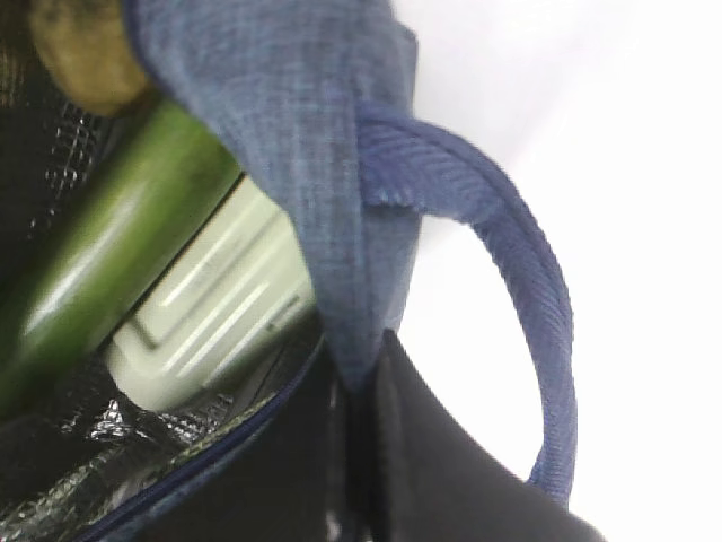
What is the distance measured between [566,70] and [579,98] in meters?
0.015

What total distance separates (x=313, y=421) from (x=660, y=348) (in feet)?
0.824

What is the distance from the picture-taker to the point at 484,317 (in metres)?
0.290

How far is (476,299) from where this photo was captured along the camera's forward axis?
29.0 cm

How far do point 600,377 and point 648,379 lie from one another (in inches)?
0.88

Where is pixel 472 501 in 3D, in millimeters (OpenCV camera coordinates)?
(12, 28, 63)

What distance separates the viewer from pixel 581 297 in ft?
0.927

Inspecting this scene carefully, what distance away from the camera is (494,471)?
0.230ft

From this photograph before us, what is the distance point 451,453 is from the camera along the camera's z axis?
7.4 cm

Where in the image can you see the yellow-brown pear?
[82,54]

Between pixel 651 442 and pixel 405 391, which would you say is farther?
pixel 651 442

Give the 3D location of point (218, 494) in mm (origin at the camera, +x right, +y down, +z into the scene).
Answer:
(-17, 28, 65)

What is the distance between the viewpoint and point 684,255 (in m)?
0.273

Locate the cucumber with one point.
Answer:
(107, 254)

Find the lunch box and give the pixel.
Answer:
[216,306]

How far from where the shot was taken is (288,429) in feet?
0.263

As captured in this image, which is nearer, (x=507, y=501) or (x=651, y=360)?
(x=507, y=501)

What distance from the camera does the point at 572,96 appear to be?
0.278 m

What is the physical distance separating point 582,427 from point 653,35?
0.197 metres

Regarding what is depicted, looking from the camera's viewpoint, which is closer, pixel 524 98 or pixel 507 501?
pixel 507 501
